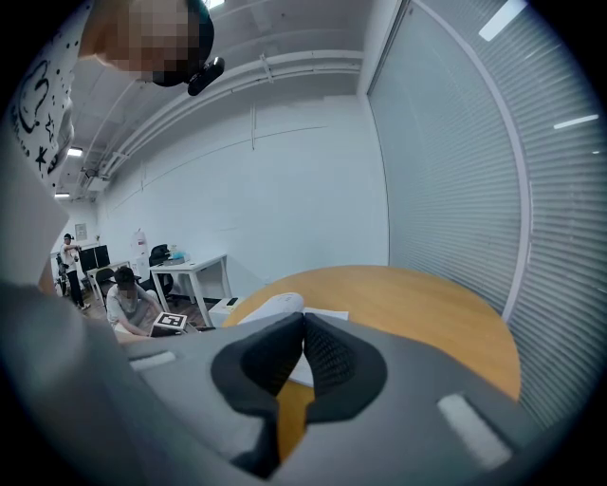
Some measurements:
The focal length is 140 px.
What is the depth value of the white desk seen at (193,271) (m)? 1.19 meters.
Find the depth of the book seen at (274,307). In m, please. 0.43 meters.
Give me the depth of the spot at (254,268). In m, please. 1.71 meters.
Distance from camera to the spot at (247,244): does it exceed 2.3 meters? (yes/no) No.
Let me know the depth of the spot at (172,259). In m, please. 1.32 meters.
I'd like the distance from the camera to the spot at (241,146). In m, please. 1.49 meters.
Depth estimate for the spot at (258,170), please. In m, please. 1.52 meters.
The white desk seen at (193,271) is how far from the book seen at (274,307) (m)? 1.26 meters.
